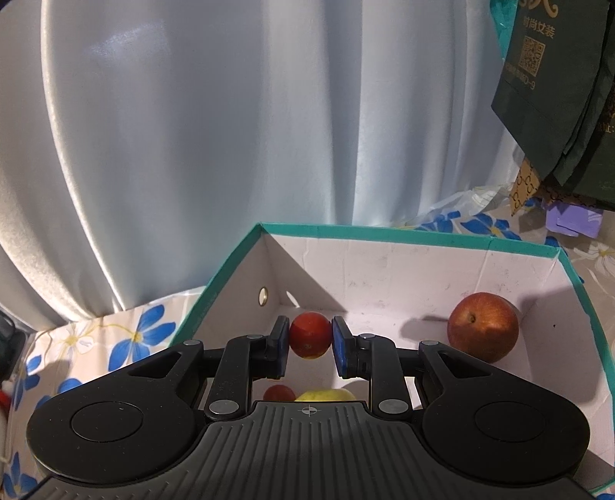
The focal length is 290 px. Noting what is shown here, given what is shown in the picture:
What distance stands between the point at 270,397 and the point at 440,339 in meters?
0.173

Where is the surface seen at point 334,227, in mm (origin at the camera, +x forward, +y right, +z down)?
(239, 22, -22)

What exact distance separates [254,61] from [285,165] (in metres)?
0.129

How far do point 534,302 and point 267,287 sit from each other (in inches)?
10.95

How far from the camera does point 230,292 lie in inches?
8.78

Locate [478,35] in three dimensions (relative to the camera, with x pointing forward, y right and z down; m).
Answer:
(0.258, 0.238, -0.304)

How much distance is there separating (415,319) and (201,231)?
262 mm

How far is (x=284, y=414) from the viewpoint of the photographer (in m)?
0.060

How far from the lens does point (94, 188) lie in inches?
8.89

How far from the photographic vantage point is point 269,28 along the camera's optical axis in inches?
8.84

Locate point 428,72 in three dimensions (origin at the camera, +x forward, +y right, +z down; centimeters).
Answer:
(28.4, 15.0, -22.6)

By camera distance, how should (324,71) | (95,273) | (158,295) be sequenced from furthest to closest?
(158,295) > (95,273) > (324,71)

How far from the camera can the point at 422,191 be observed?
1.346ft

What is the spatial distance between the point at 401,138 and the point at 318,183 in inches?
4.94

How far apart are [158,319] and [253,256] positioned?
0.171 metres

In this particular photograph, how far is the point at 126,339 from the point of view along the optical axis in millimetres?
293

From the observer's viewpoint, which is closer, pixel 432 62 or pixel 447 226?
pixel 432 62

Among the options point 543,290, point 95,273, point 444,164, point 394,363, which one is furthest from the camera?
point 444,164

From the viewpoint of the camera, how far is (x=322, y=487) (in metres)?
0.039

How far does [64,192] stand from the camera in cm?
21.8

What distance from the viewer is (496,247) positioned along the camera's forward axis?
0.676 feet

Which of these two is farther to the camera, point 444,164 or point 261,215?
point 444,164

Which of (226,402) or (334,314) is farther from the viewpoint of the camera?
(334,314)
